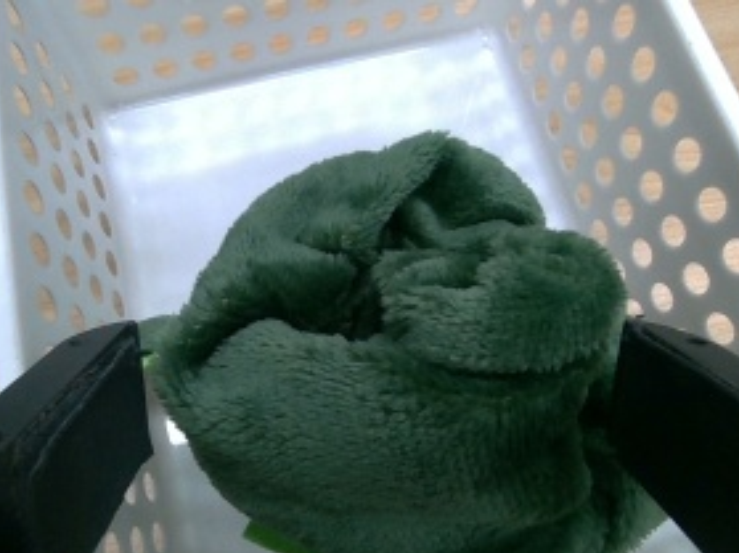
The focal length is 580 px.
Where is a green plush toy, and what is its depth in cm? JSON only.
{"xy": [382, 366], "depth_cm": 9.2}
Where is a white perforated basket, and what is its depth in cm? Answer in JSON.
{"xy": [154, 104], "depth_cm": 21.4}
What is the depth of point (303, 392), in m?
0.093
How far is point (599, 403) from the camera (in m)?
0.094
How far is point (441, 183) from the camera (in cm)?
13.7
